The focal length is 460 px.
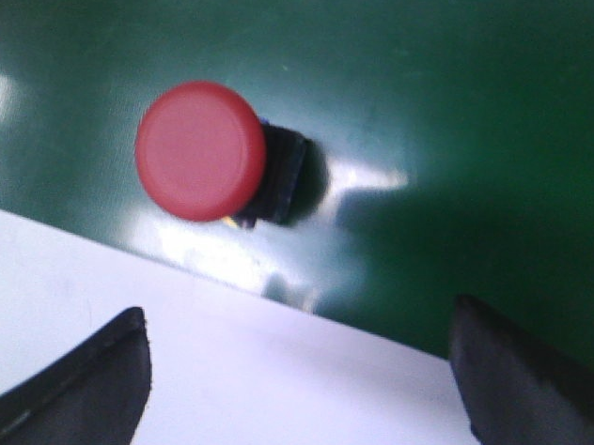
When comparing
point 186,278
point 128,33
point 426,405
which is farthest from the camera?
point 186,278

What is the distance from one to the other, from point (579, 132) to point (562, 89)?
0.058 feet

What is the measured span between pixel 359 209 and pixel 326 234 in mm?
17

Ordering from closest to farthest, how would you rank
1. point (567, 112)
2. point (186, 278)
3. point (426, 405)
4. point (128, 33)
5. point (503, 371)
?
point (503, 371) < point (567, 112) < point (128, 33) < point (426, 405) < point (186, 278)

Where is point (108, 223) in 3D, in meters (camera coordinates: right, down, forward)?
(-0.087, 0.001, 0.214)

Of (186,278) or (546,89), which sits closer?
(546,89)

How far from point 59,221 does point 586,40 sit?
0.237 metres

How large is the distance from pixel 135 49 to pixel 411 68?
12.2 cm

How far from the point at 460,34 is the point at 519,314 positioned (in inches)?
4.45

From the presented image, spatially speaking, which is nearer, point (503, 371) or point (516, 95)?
point (503, 371)

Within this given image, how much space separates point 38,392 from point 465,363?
0.088 meters

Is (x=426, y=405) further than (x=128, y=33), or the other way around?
(x=426, y=405)

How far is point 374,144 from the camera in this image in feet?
0.626

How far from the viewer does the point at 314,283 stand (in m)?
0.198

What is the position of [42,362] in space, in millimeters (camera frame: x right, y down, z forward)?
(-164, 91, 303)

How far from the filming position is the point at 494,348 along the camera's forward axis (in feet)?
0.309

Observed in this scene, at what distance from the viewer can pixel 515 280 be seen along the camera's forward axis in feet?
0.602

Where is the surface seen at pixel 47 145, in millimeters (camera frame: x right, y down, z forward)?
(-117, -37, 218)

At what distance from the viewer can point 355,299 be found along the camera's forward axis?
0.195 meters

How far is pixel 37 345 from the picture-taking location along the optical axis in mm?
304

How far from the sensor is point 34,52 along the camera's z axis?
218mm

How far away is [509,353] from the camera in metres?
0.088

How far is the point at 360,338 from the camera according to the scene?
0.877 feet
